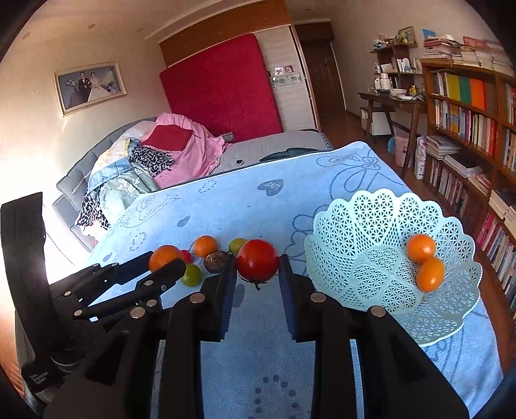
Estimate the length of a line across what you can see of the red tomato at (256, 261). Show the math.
Physical size: about 2.6 cm
Endpoints: (249, 281), (265, 241)
Size in the image = sqrt((265 - 249)^2 + (281 - 241)^2) = 43 px
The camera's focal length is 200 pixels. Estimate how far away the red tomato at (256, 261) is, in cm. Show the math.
Distance = focal length * physical size / size in the image = 200 * 2.6 / 43 = 12.1 cm
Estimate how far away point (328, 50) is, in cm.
364.0
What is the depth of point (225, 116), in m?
2.884
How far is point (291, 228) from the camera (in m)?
0.320
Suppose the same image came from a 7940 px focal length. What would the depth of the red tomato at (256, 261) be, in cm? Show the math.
Distance = focal length * physical size / size in the image = 7940 * 2.6 / 43 = 480.1 cm
